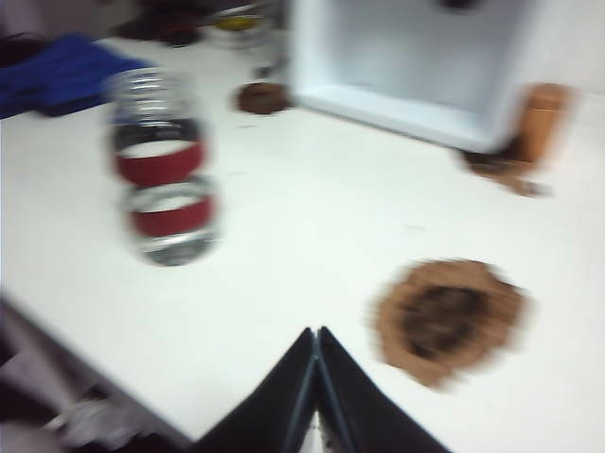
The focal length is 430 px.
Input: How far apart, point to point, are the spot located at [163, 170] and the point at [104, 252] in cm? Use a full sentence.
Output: The real-world distance between the spot located at [163, 170] and the point at [104, 252] is approximately 10.8 cm.
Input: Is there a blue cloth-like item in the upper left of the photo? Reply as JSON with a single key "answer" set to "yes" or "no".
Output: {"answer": "yes"}
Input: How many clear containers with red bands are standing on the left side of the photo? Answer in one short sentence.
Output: There is one clear container with red bands.
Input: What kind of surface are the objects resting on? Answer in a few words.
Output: A white tabletop
